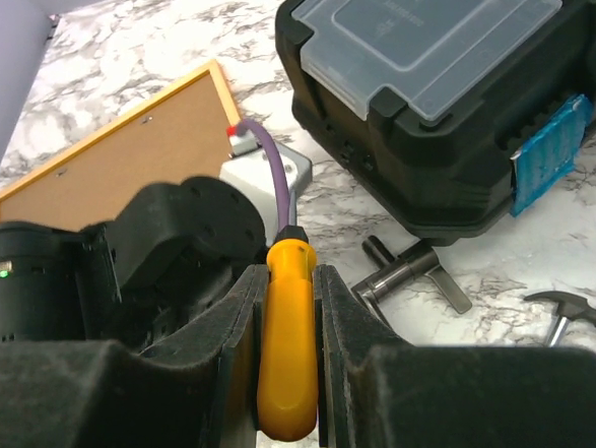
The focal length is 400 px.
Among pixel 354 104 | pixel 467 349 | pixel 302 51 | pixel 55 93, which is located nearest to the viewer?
pixel 467 349

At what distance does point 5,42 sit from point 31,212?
39.1 centimetres

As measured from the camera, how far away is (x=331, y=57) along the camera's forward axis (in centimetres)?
26.0

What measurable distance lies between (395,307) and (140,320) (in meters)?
0.252

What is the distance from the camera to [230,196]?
23.3cm

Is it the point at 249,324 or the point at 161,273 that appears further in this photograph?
the point at 161,273

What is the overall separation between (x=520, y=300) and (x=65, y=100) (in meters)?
0.757

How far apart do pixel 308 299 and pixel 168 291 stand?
124 mm

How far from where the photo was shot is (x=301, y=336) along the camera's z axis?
0.107 metres

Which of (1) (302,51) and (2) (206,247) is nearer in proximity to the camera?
(2) (206,247)

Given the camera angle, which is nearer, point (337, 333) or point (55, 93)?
point (337, 333)

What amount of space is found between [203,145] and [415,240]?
307mm

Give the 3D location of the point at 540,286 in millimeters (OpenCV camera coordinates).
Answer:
(222, 58, 355)

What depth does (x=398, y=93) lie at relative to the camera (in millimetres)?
232

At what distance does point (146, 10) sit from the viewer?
0.711 metres

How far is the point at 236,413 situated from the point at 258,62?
560mm

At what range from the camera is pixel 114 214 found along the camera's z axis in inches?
21.96

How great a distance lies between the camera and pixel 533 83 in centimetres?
23.3

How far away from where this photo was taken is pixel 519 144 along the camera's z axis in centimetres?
26.0

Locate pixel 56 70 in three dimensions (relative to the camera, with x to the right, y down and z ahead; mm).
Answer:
(-447, -284, 744)

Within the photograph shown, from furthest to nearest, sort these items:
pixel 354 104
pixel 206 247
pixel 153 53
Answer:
pixel 153 53 → pixel 354 104 → pixel 206 247

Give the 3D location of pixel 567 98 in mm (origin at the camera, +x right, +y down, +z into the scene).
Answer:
(181, -85, 260)

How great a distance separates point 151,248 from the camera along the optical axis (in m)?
0.192
